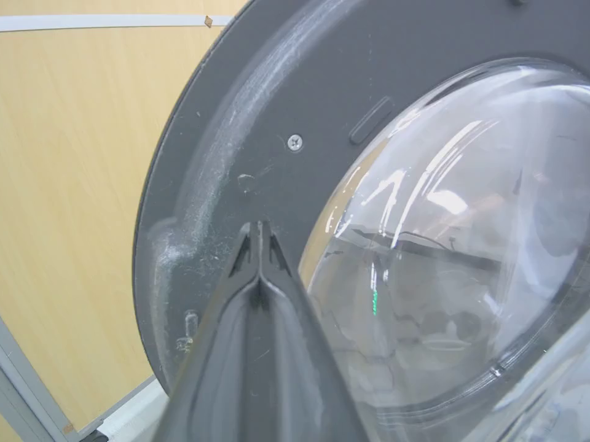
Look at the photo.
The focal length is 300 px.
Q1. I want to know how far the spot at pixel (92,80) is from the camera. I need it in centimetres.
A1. approximately 47.8 centimetres

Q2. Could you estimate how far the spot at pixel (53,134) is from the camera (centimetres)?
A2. approximately 44.0 centimetres

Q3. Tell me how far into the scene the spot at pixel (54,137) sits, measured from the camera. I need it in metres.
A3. approximately 0.442 metres

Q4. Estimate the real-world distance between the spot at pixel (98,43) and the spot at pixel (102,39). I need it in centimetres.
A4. approximately 1.2 centimetres

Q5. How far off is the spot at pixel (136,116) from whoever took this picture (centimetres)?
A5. approximately 55.4 centimetres

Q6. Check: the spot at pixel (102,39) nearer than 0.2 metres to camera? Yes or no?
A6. no

